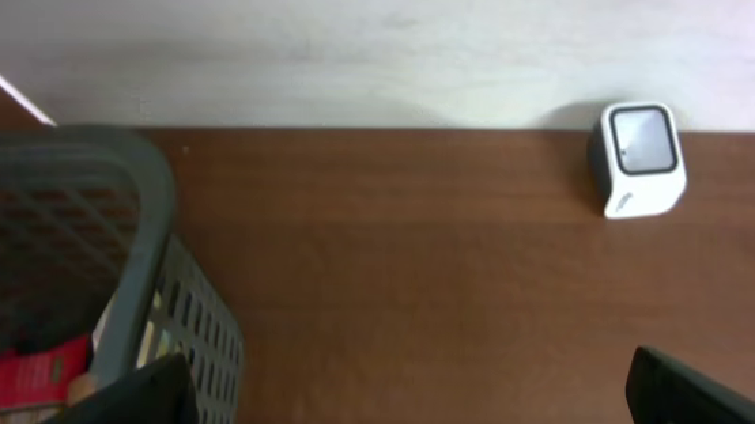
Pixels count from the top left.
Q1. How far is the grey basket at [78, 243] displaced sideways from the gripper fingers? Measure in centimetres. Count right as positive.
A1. -28.5

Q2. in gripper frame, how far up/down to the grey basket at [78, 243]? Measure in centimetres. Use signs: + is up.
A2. -11.1

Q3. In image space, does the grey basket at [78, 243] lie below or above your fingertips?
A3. above

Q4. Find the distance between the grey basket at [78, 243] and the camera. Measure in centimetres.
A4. 37.2

